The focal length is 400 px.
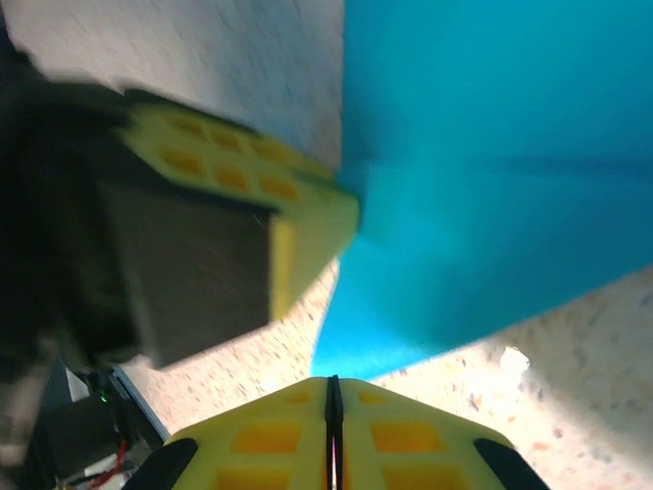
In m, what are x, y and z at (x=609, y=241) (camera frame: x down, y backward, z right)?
(-0.002, -0.078, 0.055)

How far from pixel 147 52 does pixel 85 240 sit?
6.68 inches

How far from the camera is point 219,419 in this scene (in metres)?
0.069

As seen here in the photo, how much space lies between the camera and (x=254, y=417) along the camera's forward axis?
70 mm

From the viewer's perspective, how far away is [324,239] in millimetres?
106

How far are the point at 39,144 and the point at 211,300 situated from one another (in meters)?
0.047

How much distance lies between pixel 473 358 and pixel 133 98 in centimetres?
11.1

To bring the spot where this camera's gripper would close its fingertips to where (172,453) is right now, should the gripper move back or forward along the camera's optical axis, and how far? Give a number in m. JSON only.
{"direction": "back", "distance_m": 0.034}

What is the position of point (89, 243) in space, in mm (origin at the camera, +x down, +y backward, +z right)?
(-1, -81, -49)

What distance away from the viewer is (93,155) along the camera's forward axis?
0.248ft

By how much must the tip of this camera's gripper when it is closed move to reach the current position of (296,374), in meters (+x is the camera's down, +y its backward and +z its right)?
(0.018, -0.074, -0.015)

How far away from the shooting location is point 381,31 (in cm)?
10.5

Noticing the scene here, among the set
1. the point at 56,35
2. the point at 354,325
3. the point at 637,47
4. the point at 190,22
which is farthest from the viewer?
the point at 56,35

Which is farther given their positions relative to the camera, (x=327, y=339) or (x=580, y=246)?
(x=327, y=339)

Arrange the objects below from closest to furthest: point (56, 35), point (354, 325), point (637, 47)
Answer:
1. point (637, 47)
2. point (354, 325)
3. point (56, 35)

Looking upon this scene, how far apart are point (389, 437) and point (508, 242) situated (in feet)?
0.169

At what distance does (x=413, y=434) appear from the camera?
70 mm

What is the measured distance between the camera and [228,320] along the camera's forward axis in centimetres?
9.9

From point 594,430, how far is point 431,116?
81mm

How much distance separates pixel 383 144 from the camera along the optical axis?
0.368 ft

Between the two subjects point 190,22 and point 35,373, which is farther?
point 190,22

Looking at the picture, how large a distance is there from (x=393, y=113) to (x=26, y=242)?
3.55 inches

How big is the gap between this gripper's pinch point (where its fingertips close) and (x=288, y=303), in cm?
2.6

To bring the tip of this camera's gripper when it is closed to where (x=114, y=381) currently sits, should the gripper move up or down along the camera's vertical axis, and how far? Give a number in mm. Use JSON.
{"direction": "down", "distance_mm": 98}

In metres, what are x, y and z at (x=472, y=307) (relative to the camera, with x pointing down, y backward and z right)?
(0.015, -0.102, 0.037)

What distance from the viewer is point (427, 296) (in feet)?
0.365
